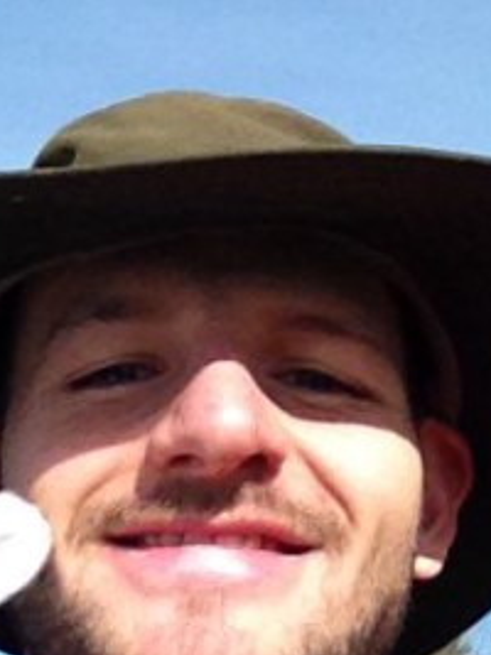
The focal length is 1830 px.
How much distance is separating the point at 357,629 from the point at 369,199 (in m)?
0.72

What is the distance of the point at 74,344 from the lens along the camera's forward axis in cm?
317

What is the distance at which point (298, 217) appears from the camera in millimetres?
3117

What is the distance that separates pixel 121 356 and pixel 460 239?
0.65 meters

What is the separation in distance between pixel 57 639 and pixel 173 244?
694 mm

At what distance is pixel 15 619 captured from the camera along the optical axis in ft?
10.5

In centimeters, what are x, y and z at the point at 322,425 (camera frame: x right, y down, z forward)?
(13, 16, 304)

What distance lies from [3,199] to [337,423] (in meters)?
0.67

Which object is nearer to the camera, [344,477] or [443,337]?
[344,477]

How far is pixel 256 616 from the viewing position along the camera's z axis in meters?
2.89

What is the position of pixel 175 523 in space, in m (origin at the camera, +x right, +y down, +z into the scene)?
(-0.11, 0.32, 2.95)

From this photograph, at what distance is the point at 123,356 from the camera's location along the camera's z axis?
3107 mm

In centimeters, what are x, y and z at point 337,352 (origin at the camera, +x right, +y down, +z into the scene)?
(16, 4, 314)

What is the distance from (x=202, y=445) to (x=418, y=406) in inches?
28.9

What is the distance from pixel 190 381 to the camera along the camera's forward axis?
3.01 meters

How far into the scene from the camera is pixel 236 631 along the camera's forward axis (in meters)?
2.87

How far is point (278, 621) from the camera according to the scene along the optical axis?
290cm

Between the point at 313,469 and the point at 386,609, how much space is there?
284 millimetres

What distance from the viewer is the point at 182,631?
2.88m
